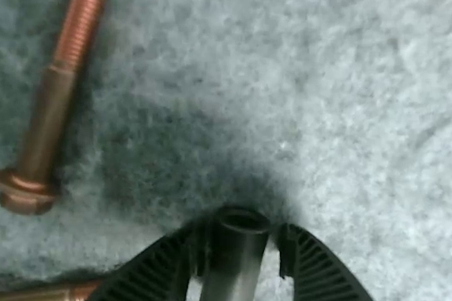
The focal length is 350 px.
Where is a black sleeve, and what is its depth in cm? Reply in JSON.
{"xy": [232, 277], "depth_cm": 10.5}
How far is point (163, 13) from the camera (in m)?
0.097
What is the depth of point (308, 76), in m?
0.100
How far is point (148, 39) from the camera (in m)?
0.099
